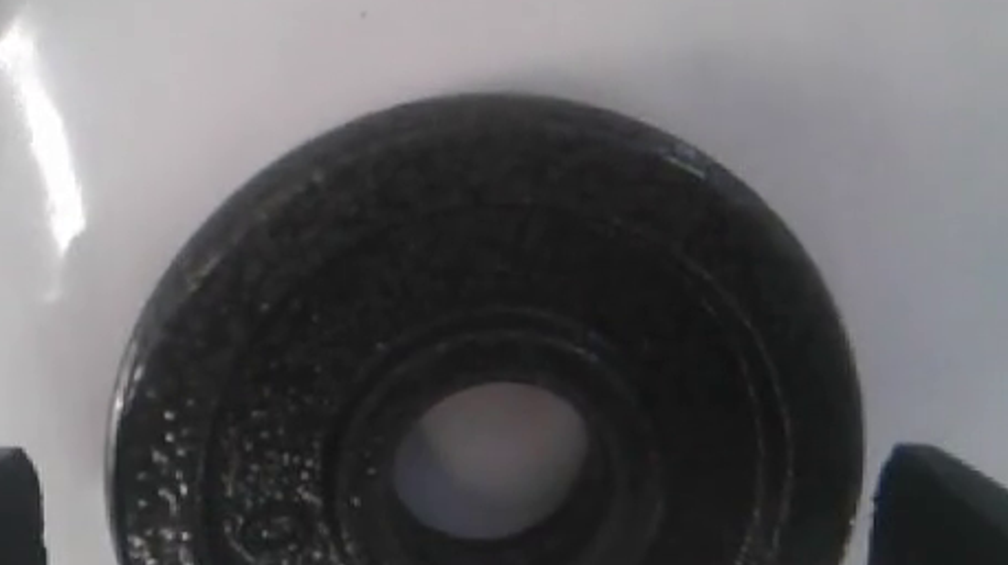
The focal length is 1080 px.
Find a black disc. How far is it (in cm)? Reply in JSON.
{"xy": [439, 249], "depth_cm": 12.5}
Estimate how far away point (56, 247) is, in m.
0.139
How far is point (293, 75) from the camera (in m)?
0.138
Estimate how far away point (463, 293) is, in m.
0.127
